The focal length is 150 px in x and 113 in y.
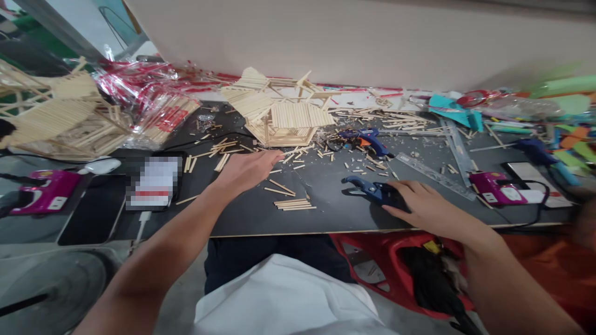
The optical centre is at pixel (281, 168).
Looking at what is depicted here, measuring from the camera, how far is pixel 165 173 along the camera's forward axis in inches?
12.35

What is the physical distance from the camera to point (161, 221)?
0.284 meters

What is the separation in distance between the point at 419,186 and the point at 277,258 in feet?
1.128

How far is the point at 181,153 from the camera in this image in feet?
1.122

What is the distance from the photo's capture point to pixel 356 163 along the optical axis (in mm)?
370

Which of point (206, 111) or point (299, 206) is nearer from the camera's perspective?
point (299, 206)

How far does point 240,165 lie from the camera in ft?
0.775

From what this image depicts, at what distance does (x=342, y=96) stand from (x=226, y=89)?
1.253ft

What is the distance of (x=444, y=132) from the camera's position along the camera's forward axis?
0.444m

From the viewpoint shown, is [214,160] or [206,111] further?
[206,111]

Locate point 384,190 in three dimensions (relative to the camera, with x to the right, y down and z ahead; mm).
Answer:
(230, 64, 329)

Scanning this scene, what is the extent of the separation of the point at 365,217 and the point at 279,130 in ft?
1.087

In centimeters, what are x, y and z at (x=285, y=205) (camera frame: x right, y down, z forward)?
(0.9, 9.8, 30.2)

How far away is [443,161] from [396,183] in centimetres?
22.9

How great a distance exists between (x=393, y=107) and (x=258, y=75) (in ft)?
1.445

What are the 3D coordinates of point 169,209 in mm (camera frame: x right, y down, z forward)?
(-215, 104, 285)

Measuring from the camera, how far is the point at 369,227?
302 mm

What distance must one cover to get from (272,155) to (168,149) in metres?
0.260

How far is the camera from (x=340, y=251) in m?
0.770

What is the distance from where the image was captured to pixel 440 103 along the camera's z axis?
48.6cm

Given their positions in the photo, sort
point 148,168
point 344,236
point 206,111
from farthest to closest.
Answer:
point 344,236
point 206,111
point 148,168

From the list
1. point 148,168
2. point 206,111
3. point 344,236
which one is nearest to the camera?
point 148,168
